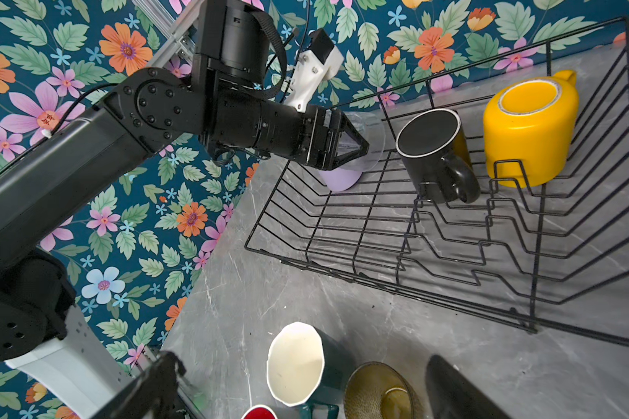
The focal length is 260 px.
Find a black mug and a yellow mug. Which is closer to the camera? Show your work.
Black mug: pixel (431, 139), depth ≈ 32.7 cm
Yellow mug: pixel (531, 112), depth ≈ 26.6 cm
Compare the depths: 26.6 < 32.7
Closer to the camera: yellow mug
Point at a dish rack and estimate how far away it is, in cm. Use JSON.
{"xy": [531, 259], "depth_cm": 30.6}
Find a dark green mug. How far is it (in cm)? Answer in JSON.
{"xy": [309, 364], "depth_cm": 36.7}
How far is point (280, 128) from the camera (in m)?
0.294
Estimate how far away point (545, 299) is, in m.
0.273
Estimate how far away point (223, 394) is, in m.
0.477
